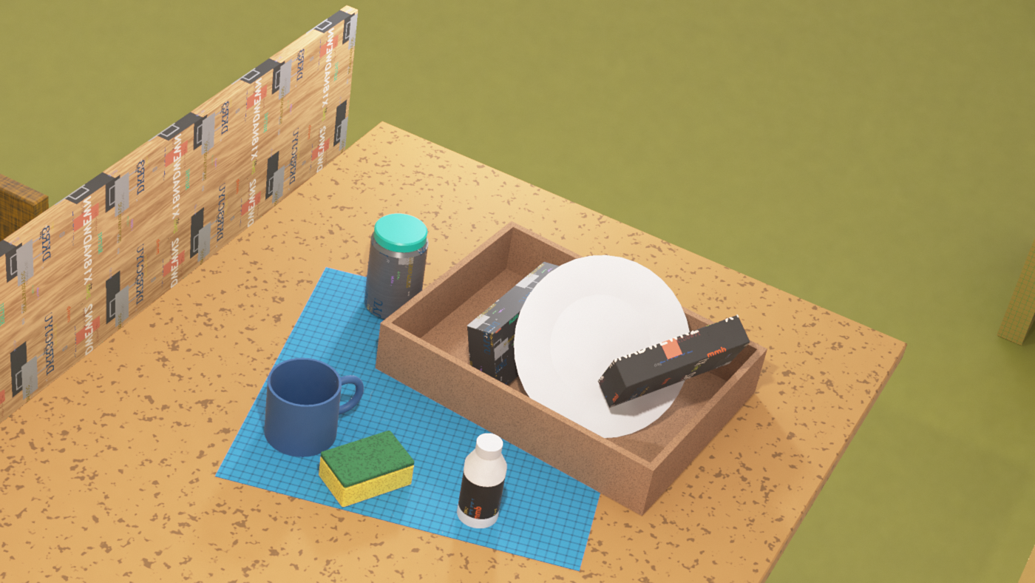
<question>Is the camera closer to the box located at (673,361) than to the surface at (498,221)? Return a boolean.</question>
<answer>True</answer>
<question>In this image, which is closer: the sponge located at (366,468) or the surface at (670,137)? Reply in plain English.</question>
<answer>The sponge located at (366,468) is closer to the camera.</answer>
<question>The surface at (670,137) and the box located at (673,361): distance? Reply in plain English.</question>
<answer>Estimated: 2.41 metres.</answer>
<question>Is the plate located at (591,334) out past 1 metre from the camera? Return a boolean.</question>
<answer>True</answer>
